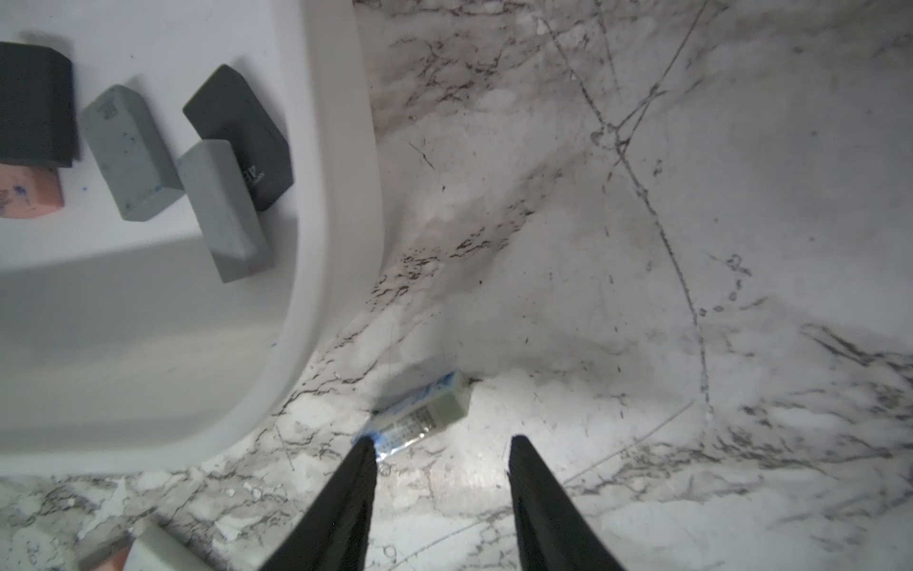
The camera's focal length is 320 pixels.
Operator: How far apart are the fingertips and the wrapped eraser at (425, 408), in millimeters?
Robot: Looks like 18 millimeters.
